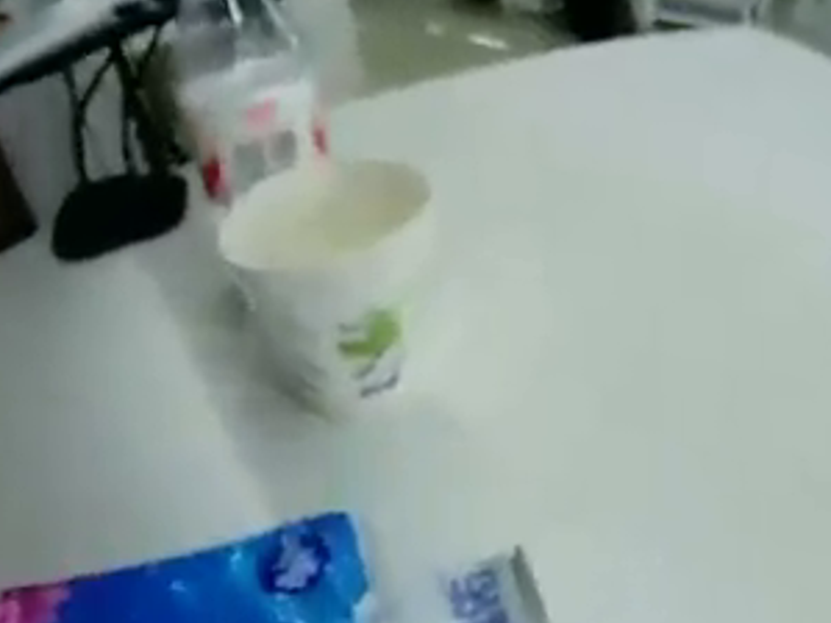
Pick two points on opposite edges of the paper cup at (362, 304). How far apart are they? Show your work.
Actual size ≈ 8.9 cm
Endpoints: (300, 166), (399, 387)
Apparent size = √((399 - 300)² + (387 - 166)²) = 242 px
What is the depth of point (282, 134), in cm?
20.8
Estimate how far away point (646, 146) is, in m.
0.34
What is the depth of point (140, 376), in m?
0.26
